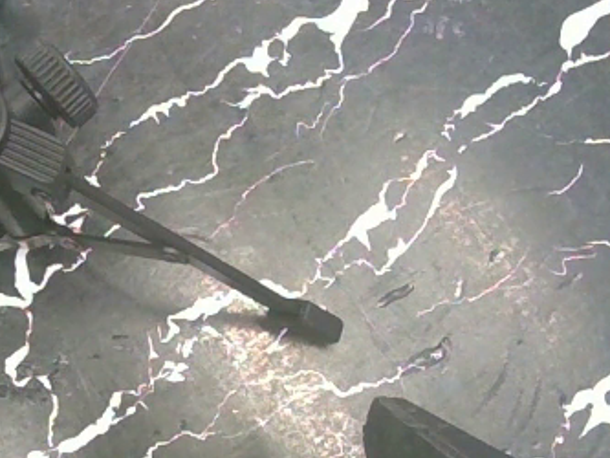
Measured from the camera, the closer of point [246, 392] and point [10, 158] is point [10, 158].
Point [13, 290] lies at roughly 9 inches from the camera.
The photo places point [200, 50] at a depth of 11 inches.
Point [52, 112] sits 7 inches from the camera.
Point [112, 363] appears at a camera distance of 9 inches.
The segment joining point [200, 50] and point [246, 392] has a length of 5 inches.
